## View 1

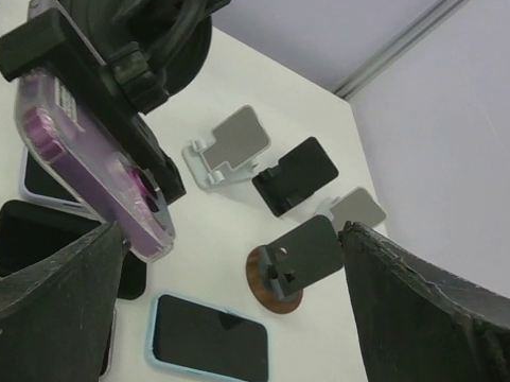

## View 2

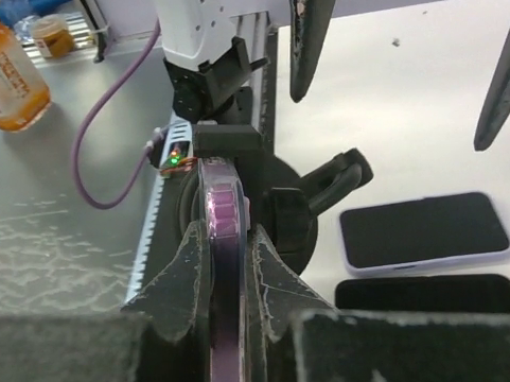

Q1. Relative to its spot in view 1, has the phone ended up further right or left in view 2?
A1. Right.

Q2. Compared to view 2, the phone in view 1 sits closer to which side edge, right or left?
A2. Left.

